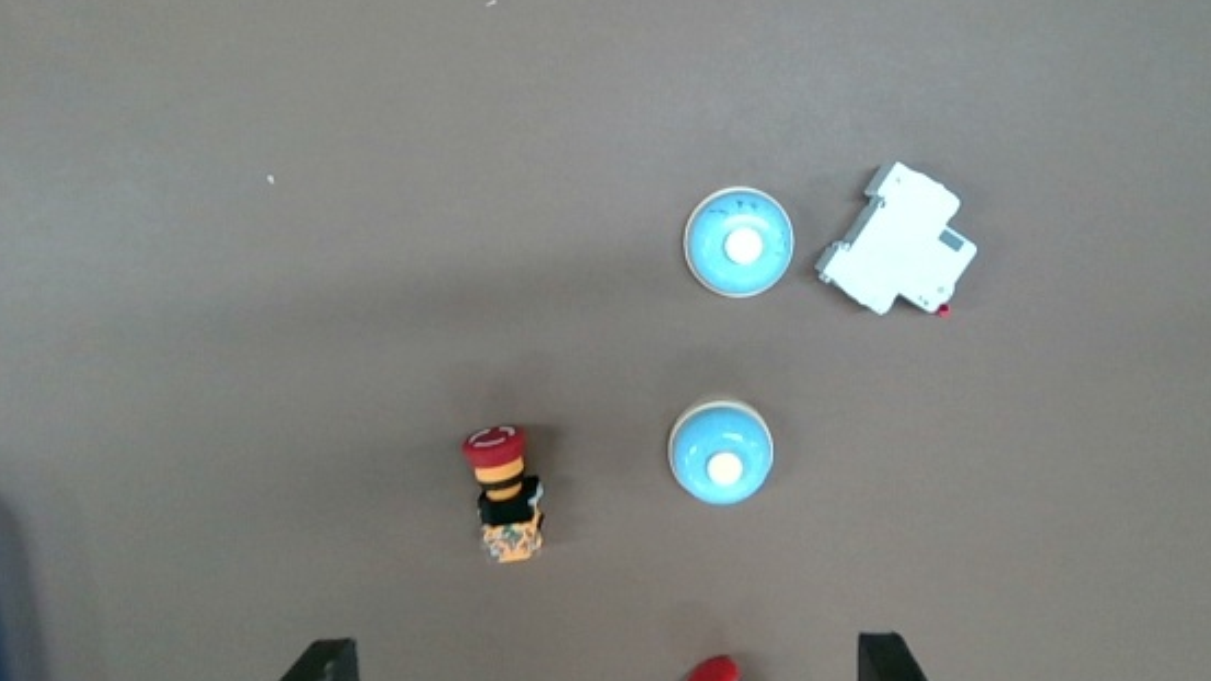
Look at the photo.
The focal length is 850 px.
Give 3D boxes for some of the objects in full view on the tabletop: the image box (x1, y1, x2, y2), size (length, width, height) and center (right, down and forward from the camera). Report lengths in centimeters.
1. blue plastic object: [683, 186, 795, 298], [6.0, 5.8, 3.9], [7.5, -5.7, 48.0] cm
2. blue plastic object: [668, 401, 773, 506], [5.8, 5.5, 3.9], [6.9, 6.5, 50.2] cm

